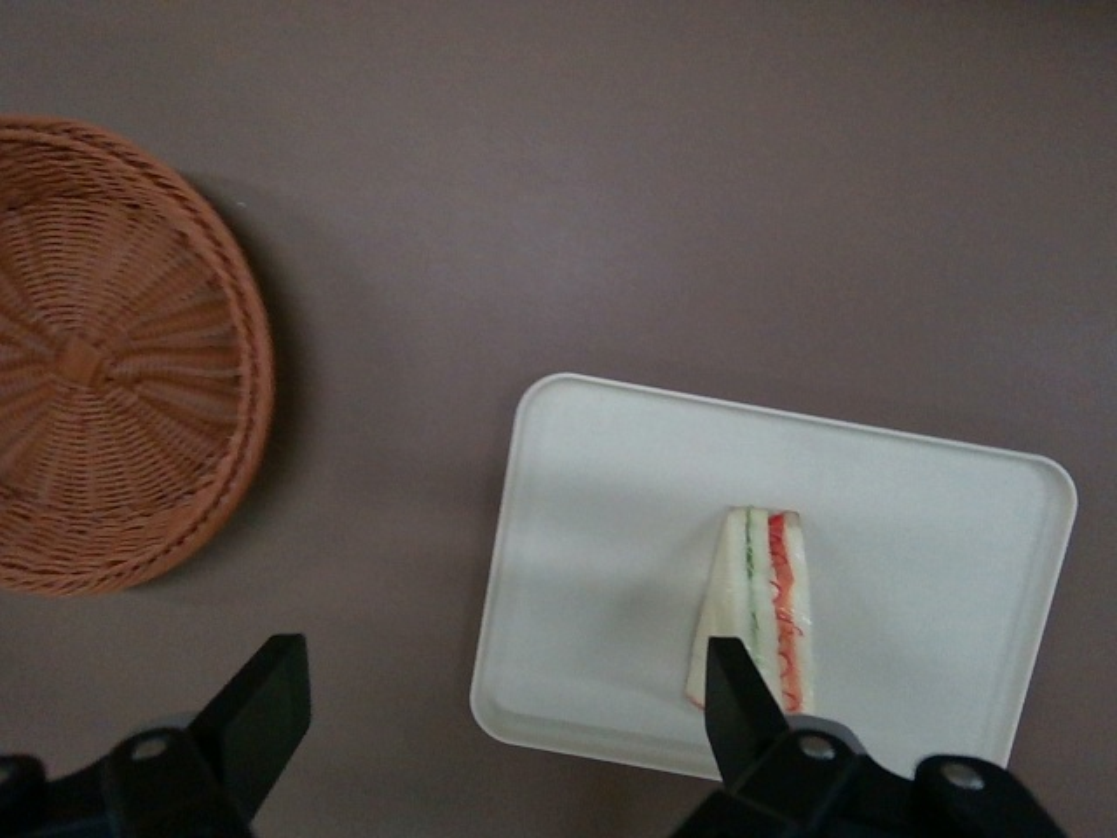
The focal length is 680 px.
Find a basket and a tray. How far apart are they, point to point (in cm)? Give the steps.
Basket: at (137, 384), depth ≈ 44.9 cm
Tray: at (936, 536), depth ≈ 45.7 cm
Difference in the image plane ≈ 54.8 cm
Depth difference = 45.7 - 44.9 = 0.8 cm
Straight-line distance = √(difference in the image plane² + depth difference²) = √(54.8² + 0.8²) = 54.8 cm
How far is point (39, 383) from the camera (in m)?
0.45
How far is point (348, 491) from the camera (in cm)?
46.8
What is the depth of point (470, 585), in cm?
47.3
